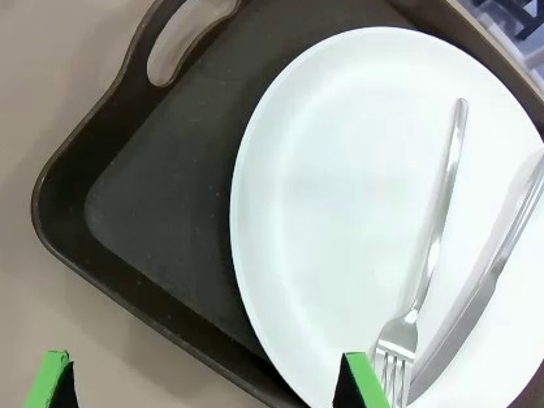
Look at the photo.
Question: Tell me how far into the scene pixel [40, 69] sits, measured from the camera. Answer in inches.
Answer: Around 9.3 inches

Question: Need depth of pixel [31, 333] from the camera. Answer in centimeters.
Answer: Around 21.1 centimeters

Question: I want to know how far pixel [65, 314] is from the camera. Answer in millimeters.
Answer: Around 219 millimeters

